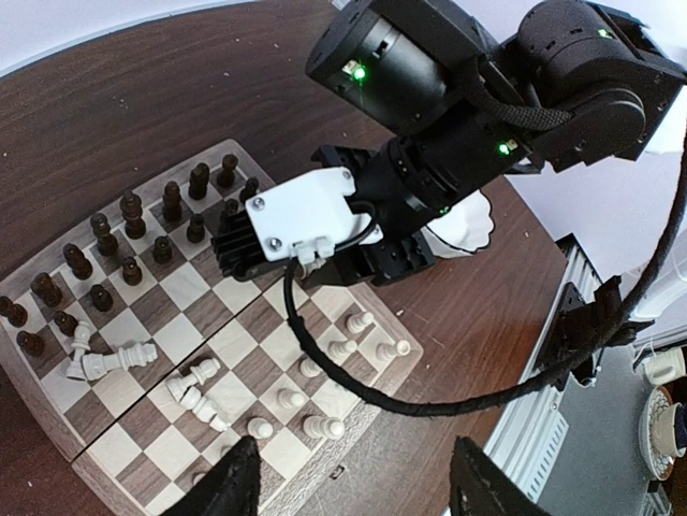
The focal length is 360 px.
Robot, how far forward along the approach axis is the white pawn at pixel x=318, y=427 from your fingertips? roughly 12.7 cm
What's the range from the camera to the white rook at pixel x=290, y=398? roughly 26.5 cm
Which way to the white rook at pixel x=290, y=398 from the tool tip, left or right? left
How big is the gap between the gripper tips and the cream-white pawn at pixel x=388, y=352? roughly 22.1 cm
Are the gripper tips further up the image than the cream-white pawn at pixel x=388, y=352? no
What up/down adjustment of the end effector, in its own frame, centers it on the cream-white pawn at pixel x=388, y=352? 10.8 cm down
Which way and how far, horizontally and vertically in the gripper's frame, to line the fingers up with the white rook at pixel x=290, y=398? 5.1 cm to the left, 11.4 cm down
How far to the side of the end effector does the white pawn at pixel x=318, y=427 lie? 3.0 cm to the left
